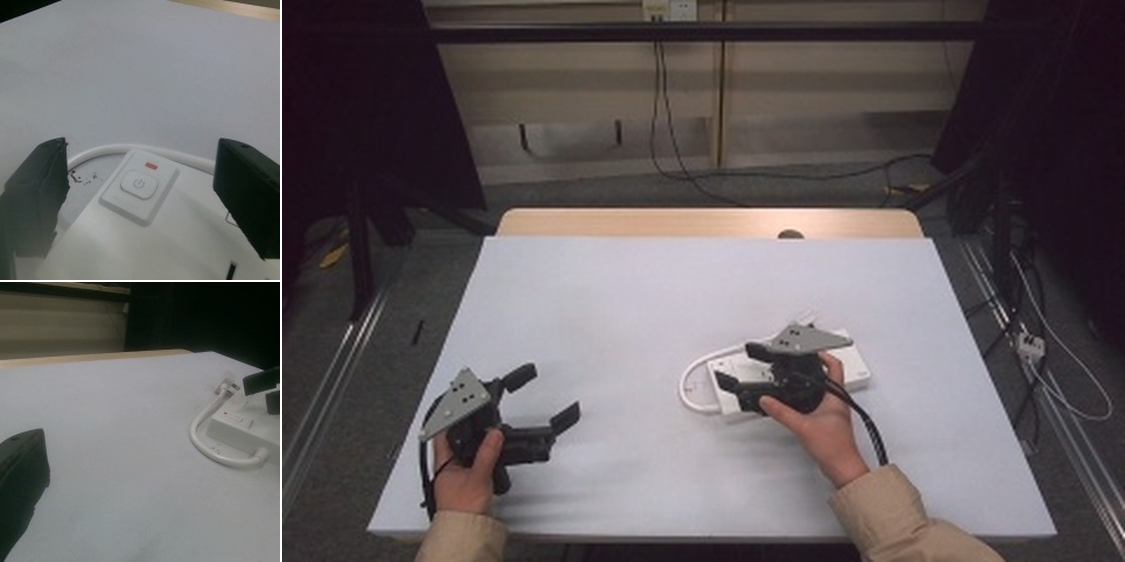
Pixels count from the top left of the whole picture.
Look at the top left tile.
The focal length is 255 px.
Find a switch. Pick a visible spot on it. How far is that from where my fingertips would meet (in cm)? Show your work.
Where the fingertips would meet: at (138, 154), depth ≈ 11.2 cm
Switch: at (139, 186), depth ≈ 13.1 cm
Forward = object depth − fingertip depth = 13.1 − 11.2 = 1.9 cm
Right of the fingertips ≈ 0.2 cm
Down from the fingertips ≈ 1.7 cm
Straight-line distance = √(forward² + right² + down²) = √(1.9² + 0.2² + 1.7²) = 2.6 cm
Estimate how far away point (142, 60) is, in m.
0.280
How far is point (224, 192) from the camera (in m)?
0.099
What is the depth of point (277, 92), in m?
0.215
